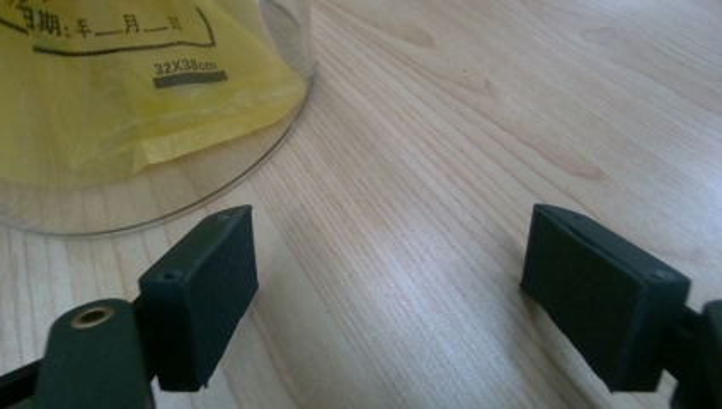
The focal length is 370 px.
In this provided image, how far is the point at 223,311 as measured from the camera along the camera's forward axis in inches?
2.90

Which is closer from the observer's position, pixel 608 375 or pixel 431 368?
pixel 608 375

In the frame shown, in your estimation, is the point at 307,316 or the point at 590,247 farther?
the point at 307,316

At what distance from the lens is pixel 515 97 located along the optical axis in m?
0.138

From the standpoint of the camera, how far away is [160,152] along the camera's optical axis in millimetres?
133

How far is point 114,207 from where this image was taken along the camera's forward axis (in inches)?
4.84

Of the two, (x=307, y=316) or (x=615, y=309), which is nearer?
(x=615, y=309)

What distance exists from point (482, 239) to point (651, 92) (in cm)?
9.1

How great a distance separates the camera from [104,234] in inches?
4.65

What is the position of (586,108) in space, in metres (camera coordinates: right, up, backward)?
(0.082, 0.035, -0.133)

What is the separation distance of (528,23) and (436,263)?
0.120 meters

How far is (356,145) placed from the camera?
0.428 feet

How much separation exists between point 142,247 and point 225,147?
0.142 feet

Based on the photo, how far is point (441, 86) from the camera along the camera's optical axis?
143 mm

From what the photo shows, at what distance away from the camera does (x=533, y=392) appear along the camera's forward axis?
8.9cm

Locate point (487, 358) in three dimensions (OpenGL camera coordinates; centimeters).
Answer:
(3.2, -3.9, -9.4)

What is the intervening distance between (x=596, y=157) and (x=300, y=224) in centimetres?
10.0

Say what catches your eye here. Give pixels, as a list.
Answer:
- bag (128, 84)
